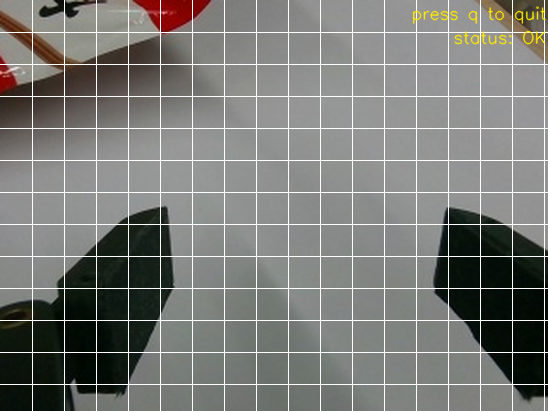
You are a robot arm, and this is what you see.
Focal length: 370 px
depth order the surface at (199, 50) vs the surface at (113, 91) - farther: the surface at (199, 50)
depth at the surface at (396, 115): 231 millimetres
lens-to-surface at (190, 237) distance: 154 millimetres
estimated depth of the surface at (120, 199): 153 millimetres
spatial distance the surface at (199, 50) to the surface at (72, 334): 181 millimetres
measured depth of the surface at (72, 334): 65 millimetres
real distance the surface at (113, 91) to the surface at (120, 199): 60 millimetres
